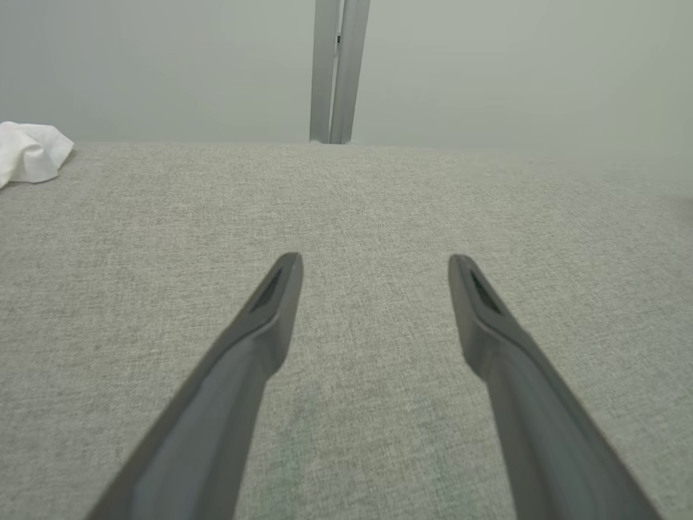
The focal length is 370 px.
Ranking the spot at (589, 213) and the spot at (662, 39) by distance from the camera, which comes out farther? spot at (662, 39)
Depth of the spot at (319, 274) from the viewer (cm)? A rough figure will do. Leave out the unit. 19
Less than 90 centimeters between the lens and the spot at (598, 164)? yes
